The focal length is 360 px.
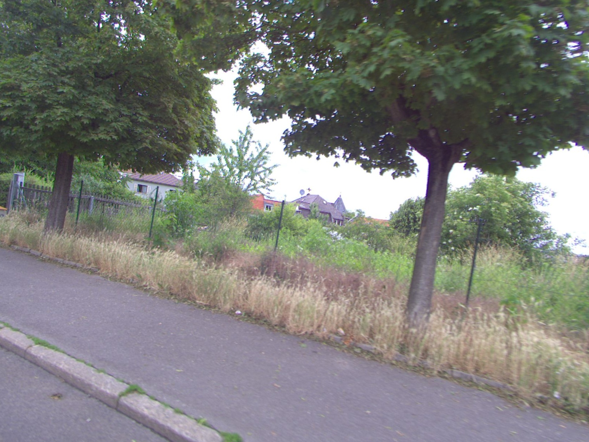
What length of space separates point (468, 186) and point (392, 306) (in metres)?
11.3

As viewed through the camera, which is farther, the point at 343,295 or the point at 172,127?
the point at 172,127

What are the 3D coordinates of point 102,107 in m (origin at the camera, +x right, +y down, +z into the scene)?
(-3.24, -1.85, 6.15)

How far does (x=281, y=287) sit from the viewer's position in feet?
19.5

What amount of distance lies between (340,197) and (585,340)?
6469 centimetres

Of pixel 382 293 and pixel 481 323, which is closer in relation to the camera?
pixel 481 323

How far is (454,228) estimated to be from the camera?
13686mm

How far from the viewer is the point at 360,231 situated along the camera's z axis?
68.6 ft

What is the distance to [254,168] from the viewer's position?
1996 cm

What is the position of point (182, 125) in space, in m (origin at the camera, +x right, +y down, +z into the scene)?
(-2.29, -1.86, 7.42)

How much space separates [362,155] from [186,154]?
422cm

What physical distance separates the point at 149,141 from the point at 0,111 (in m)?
2.54

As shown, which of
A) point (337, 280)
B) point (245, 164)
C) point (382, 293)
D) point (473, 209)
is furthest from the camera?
point (245, 164)

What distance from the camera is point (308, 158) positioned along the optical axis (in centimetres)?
566

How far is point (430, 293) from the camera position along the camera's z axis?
4315 mm

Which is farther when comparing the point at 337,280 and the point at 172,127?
the point at 172,127

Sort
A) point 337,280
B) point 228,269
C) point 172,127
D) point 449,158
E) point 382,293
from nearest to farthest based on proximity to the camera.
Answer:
point 449,158, point 382,293, point 337,280, point 228,269, point 172,127

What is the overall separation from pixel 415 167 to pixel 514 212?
36.2 feet

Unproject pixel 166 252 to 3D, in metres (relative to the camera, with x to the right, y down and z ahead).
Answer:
(-2.65, 0.63, 7.47)

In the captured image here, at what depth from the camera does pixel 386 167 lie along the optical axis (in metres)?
5.52

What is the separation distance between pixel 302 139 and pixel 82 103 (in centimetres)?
407

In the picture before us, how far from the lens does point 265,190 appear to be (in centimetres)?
2120

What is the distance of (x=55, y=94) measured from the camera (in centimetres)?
612
